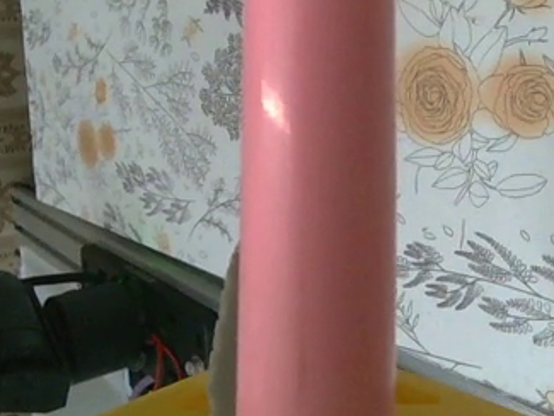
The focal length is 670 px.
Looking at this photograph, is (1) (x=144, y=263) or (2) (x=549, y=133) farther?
(1) (x=144, y=263)

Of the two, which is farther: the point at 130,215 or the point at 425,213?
the point at 130,215

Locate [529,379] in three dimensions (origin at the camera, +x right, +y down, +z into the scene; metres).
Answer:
(0.093, 0.063, 0.250)

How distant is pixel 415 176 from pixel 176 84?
0.655 feet

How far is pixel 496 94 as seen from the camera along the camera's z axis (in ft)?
0.782

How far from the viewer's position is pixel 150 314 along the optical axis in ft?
1.562

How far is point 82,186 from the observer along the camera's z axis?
0.572 metres

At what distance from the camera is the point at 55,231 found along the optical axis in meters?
0.646

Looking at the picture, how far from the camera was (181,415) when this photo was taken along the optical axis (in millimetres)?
80

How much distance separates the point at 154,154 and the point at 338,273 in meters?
0.418

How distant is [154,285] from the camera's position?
475mm

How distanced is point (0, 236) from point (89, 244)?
0.231 meters

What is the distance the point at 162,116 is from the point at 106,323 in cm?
14.4

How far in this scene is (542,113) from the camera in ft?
0.740

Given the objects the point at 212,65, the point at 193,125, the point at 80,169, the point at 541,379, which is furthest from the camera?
the point at 80,169

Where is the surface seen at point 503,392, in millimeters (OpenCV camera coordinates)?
(87, 71, 260)

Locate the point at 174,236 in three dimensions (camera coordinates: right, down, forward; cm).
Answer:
(-6.9, 1.8, 45.4)

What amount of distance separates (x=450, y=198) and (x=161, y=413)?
0.203 metres

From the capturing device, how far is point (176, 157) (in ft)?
1.427

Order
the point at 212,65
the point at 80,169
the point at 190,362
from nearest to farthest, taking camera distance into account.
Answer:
the point at 212,65 → the point at 190,362 → the point at 80,169

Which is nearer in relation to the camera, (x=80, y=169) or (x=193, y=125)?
(x=193, y=125)

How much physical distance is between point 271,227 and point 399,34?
0.764ft

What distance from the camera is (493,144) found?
9.59 inches
